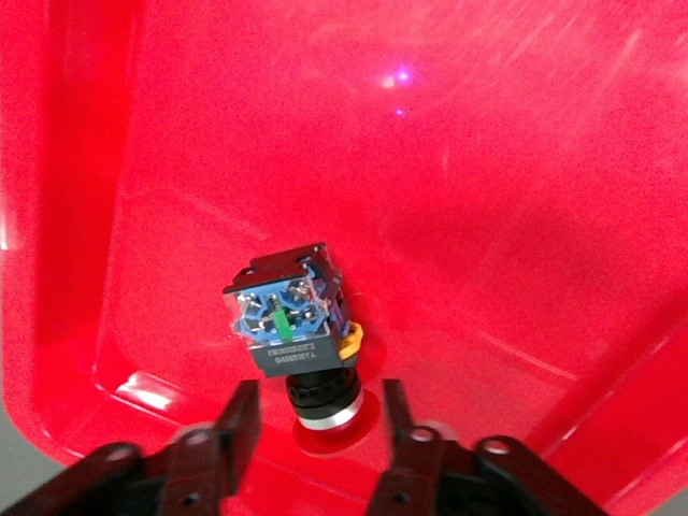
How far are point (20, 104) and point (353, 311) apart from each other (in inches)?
5.22

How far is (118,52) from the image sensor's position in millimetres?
138

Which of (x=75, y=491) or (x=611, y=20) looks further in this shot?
(x=611, y=20)

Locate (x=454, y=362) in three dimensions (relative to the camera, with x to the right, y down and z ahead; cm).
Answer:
(4.5, 4.2, 17.6)

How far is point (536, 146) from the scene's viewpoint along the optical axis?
134mm

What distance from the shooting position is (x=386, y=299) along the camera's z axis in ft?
0.550

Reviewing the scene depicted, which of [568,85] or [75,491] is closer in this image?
[75,491]

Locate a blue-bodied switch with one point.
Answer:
(294,323)

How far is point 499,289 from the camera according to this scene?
15.8 cm

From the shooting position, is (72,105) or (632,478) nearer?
(72,105)

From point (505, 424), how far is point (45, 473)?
279 mm

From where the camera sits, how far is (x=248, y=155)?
150mm

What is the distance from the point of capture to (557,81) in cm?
12.5

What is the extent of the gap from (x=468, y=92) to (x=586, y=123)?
0.038 meters

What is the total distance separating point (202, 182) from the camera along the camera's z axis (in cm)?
15.7

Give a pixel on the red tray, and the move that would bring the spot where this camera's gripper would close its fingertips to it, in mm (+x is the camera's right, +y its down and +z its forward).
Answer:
[515,235], offset (70, -72, -16)

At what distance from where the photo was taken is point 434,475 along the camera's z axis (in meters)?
0.094

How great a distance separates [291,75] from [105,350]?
16.2 centimetres

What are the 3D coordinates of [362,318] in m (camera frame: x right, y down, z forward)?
(0.006, 0.023, 0.173)
